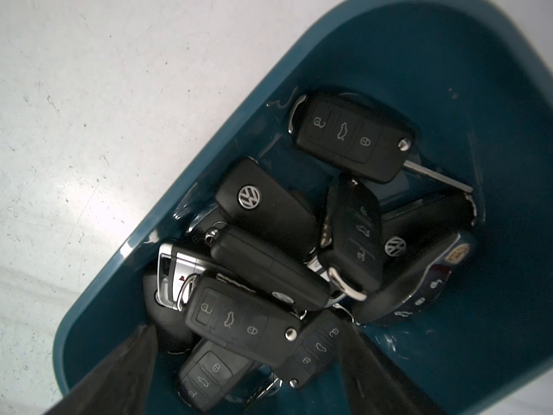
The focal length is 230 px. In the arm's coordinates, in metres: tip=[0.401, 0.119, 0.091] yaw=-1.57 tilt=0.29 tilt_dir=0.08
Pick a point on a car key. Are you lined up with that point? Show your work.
Car key: at (243, 320)
Spot straight below the gripper: (247, 303)
Error right in the image ~ -0.003 m
Error up in the image ~ -0.009 m
Image right, in the arm's axes = (cos(yaw), sin(yaw)) = (cos(-1.57), sin(-1.57)) = (0.001, -1.000)
Image up, in the arm's axes = (-sin(yaw), cos(yaw)) = (1.000, 0.001)
Move = error right * image right + error up * image up = -0.003 * (0.001, -1.000) + (-0.009) * (1.000, 0.001) = (-0.009, 0.003) m
New position = tip + move = (0.401, 0.119) + (-0.009, 0.003) = (0.392, 0.122) m
Distance to move = sqrt((-0.009)**2 + 0.003**2) = 0.009 m
Lined up (within 0.02 m)? 0.009 < 0.02, so yes
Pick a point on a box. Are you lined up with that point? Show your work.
Box: at (497, 108)
Spot straight below the gripper: (247, 303)
Error right in the image ~ 0.099 m
Error up in the image ~ 0.088 m
Image right, in the arm's axes = (cos(yaw), sin(yaw)) = (cos(-1.57), sin(-1.57)) = (0.001, -1.000)
Image up, in the arm's axes = (-sin(yaw), cos(yaw)) = (1.000, 0.001)
Move = error right * image right + error up * image up = 0.099 * (0.001, -1.000) + 0.088 * (1.000, 0.001) = (0.088, -0.099) m
New position = tip + move = (0.401, 0.119) + (0.088, -0.099) = (0.489, 0.020) m
Distance to move = sqrt(0.088**2 + (-0.099)**2) = 0.132 m
Lined up (within 0.02 m)? 0.132 >= 0.02, so no
